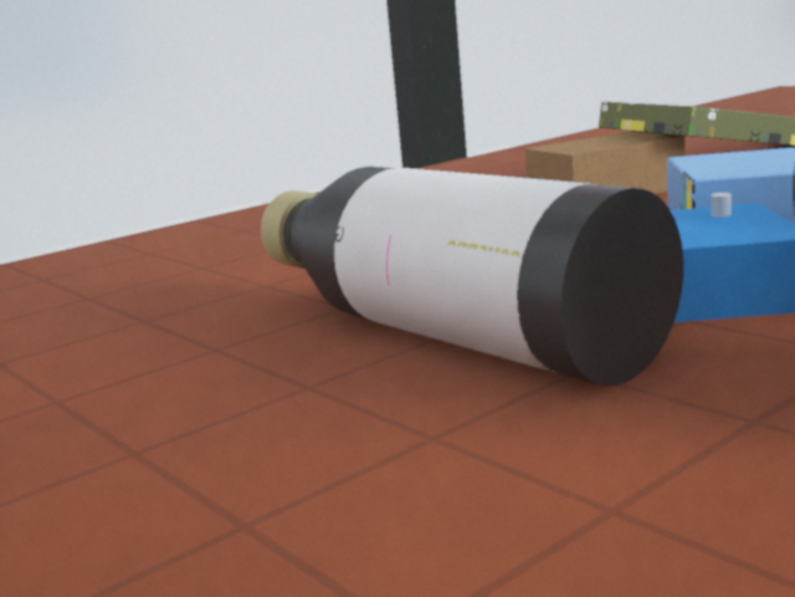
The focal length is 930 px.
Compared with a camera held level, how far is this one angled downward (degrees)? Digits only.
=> 16
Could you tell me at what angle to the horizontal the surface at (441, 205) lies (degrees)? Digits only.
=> 37
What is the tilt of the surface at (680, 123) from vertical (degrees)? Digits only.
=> 12
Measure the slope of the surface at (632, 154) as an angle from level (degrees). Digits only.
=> 90
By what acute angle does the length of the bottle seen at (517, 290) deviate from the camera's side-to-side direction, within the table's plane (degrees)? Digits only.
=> 50
